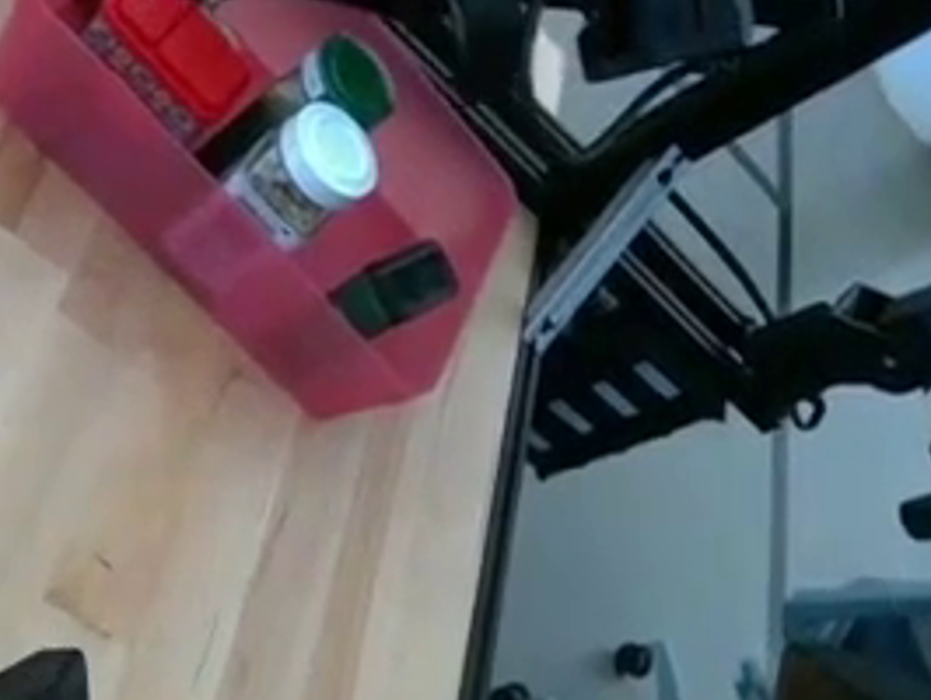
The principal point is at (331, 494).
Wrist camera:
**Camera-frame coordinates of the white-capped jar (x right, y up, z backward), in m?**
(-0.012, 0.132, -0.477)

